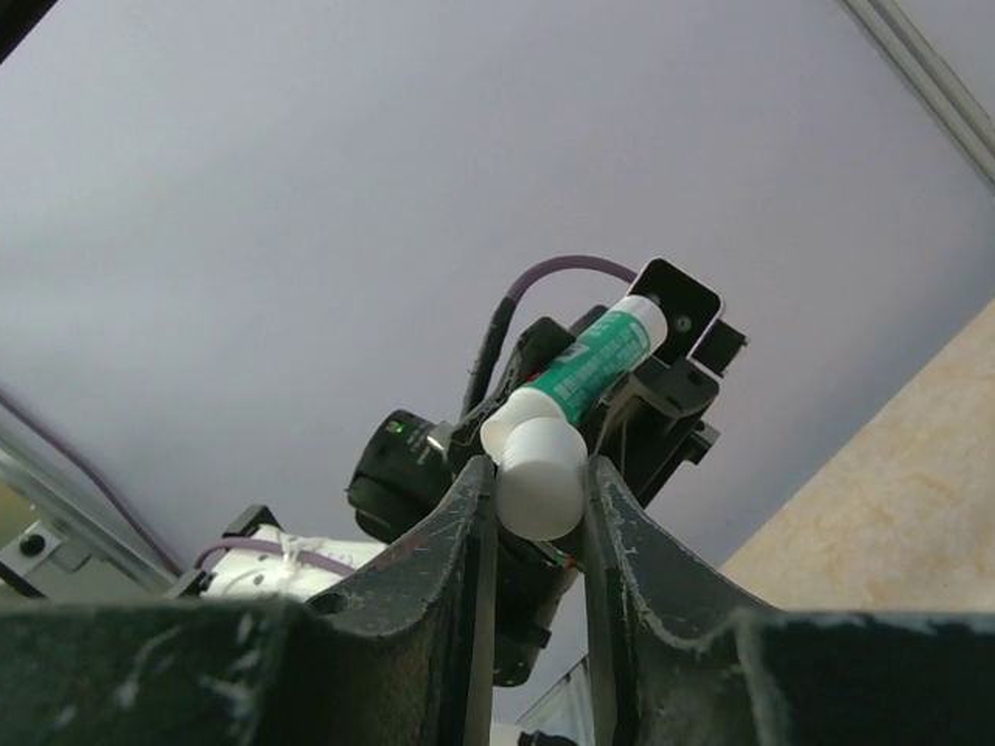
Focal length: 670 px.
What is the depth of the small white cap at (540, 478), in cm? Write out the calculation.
True size ≈ 2.6 cm
Edge pixels: (537, 540), (544, 419)
Size in pixels = sqrt((544 - 537)^2 + (540 - 419)^2) = 121 px
Depth = focal length * true size / size in pixels = 670 * 2.6 / 121 = 14.4 cm
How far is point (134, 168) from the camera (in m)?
0.702
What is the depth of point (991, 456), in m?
0.591
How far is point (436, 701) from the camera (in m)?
0.070
